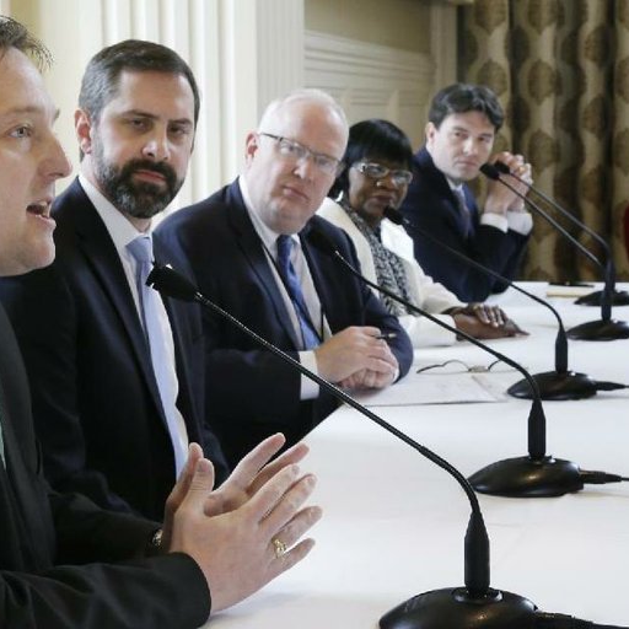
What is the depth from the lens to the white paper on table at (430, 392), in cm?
224.6
